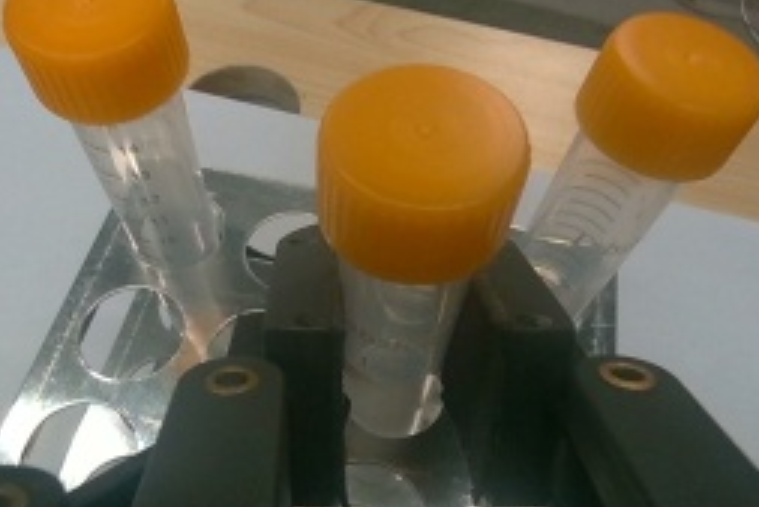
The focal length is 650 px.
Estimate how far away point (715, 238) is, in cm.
22.9
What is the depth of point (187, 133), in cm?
10.1
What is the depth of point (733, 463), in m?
0.060
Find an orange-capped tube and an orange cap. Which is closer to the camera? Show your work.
Orange-capped tube: pixel (673, 94), depth ≈ 7.8 cm
Orange cap: pixel (421, 130), depth ≈ 5.6 cm
Depths: 5.6 < 7.8
Answer: orange cap
